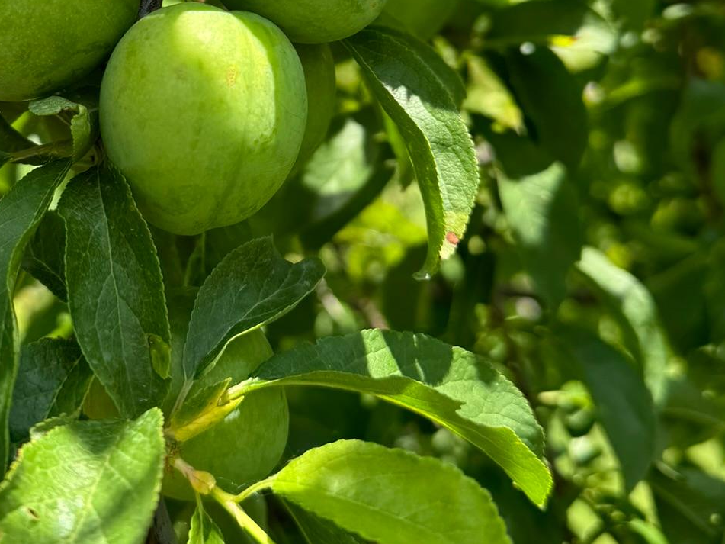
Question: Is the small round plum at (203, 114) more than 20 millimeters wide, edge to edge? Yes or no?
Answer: yes

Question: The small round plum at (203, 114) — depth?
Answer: roughly 303 millimeters

